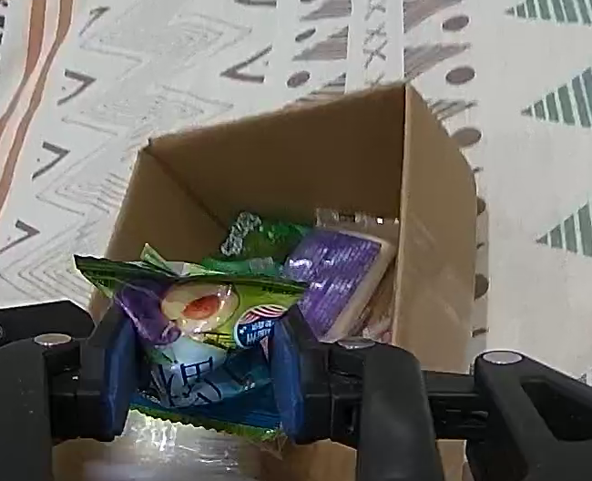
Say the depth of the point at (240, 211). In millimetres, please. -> 384 mm.
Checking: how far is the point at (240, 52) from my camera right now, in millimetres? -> 527 mm.
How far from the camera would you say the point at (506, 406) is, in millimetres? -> I'd say 84 mm.
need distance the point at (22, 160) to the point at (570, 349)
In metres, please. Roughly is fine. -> About 0.49 m.
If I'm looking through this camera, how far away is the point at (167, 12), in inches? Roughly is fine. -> Maybe 23 in.
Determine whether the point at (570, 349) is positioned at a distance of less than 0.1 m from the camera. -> nope
